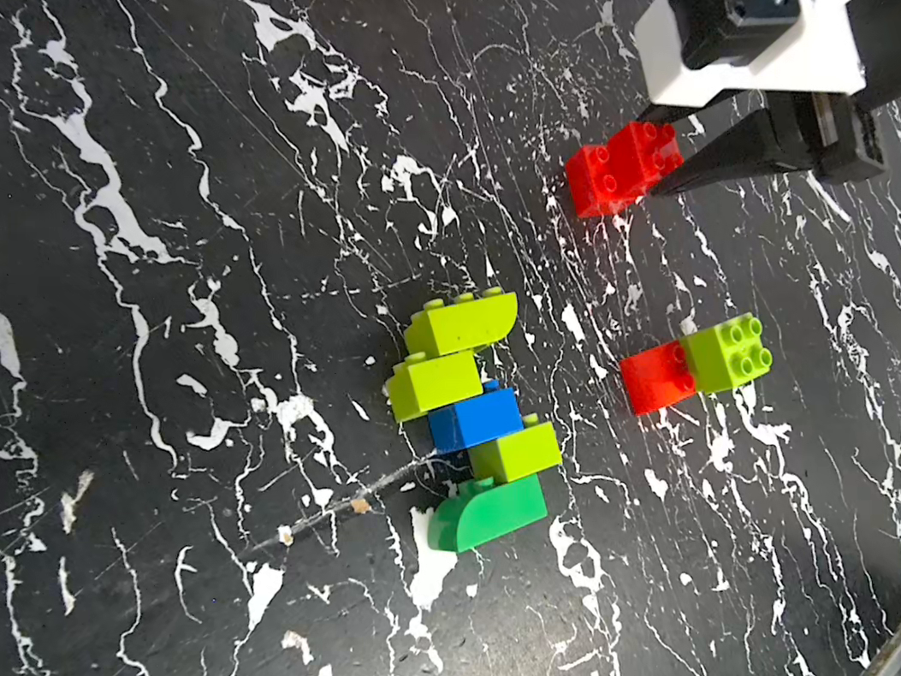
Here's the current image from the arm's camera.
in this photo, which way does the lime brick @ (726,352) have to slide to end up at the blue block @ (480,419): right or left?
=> left
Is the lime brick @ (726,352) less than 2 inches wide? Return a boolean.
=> true
